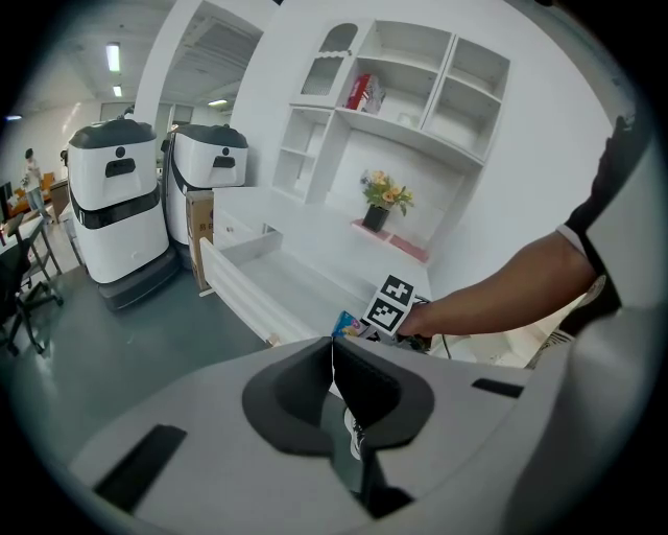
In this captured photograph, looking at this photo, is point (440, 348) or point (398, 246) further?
point (440, 348)

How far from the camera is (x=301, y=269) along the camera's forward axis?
1.887 ft

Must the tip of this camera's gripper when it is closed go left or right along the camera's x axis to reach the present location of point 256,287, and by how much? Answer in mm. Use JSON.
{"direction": "left", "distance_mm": 160}

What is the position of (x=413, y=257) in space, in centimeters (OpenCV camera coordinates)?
(39.6, -3.4, 72.0)

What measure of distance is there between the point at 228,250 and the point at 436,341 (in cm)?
144.1

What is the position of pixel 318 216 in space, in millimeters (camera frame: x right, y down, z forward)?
(-68, -232, 744)

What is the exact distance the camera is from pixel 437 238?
713 millimetres

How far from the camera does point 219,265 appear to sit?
32.4 centimetres

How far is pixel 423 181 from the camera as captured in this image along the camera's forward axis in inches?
29.38

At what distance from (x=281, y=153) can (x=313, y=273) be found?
30.46 inches

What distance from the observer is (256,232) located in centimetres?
56.8

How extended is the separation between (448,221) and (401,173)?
1.225ft

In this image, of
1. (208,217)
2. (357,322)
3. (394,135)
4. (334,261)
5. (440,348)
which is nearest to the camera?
(357,322)

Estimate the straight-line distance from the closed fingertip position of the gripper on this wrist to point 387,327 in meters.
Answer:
0.190

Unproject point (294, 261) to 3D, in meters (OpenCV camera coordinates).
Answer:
(-0.147, -0.011, 0.598)

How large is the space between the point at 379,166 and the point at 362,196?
20.9cm

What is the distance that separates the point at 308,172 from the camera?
1.028m

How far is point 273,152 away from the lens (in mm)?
1058

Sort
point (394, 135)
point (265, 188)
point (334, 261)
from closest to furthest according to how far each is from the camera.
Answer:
point (334, 261)
point (394, 135)
point (265, 188)

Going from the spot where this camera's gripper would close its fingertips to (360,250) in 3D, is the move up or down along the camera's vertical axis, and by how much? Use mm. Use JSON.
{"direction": "up", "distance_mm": 107}

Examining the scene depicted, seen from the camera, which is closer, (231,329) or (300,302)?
(300,302)

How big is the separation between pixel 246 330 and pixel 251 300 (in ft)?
2.705

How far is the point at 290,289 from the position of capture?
0.476 m

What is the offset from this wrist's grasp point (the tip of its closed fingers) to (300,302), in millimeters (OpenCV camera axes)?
(-104, 58, 340)

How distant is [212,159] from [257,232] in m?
0.784

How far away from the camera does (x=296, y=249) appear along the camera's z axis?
0.614 m
